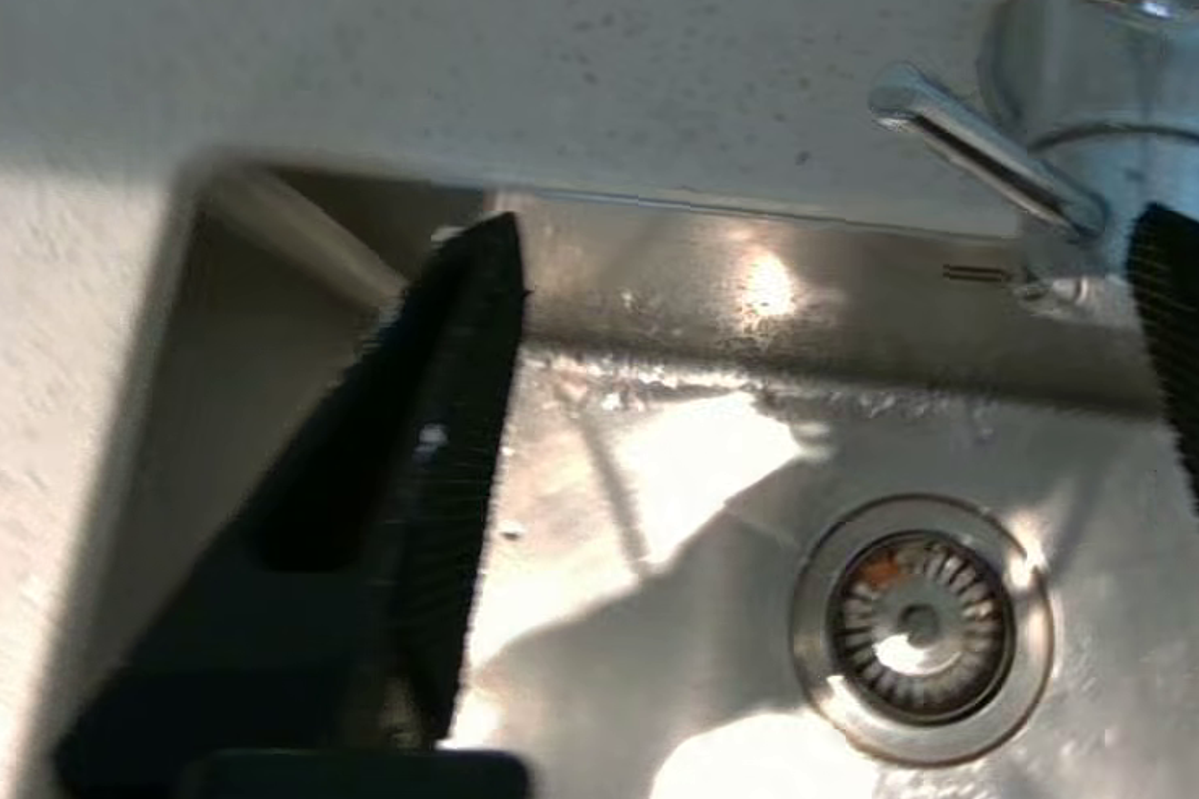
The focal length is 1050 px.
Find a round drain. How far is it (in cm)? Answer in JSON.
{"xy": [917, 597], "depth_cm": 50.9}
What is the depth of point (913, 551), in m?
0.51
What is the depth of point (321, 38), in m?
0.33
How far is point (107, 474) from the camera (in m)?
0.30
